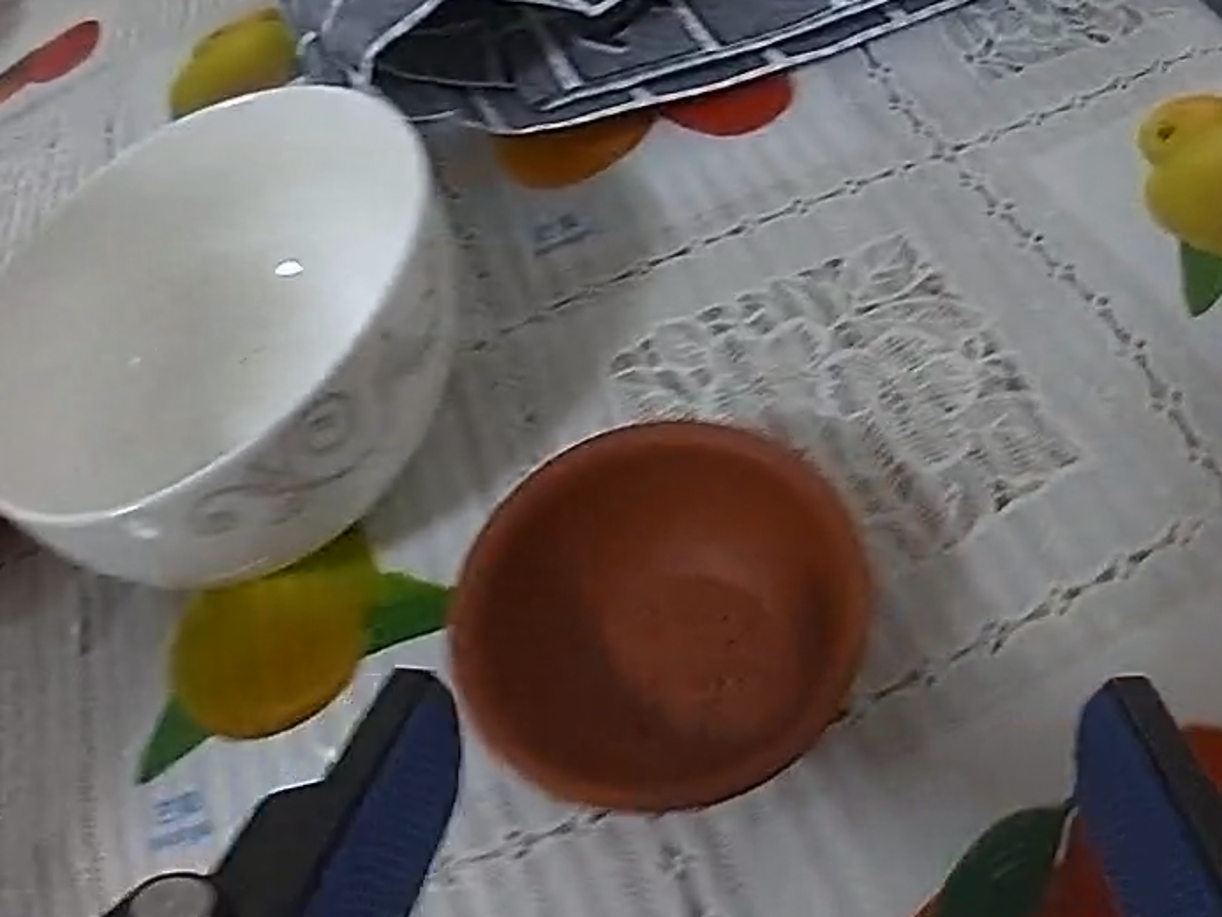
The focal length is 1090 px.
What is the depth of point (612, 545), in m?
0.196
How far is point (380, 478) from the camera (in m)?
0.205
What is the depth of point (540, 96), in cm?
27.2
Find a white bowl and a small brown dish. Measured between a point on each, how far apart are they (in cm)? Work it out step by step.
White bowl: at (214, 358), depth ~ 24.7 cm
Small brown dish: at (663, 596), depth ~ 19.5 cm
Gap across the image ~ 12.8 cm
Depth gap = 24.7 - 19.5 = 5.2 cm
Straight-line distance = sqrt(gap across the image**2 + depth gap**2) = sqrt(12.8**2 + 5.2**2) = 13.8 cm
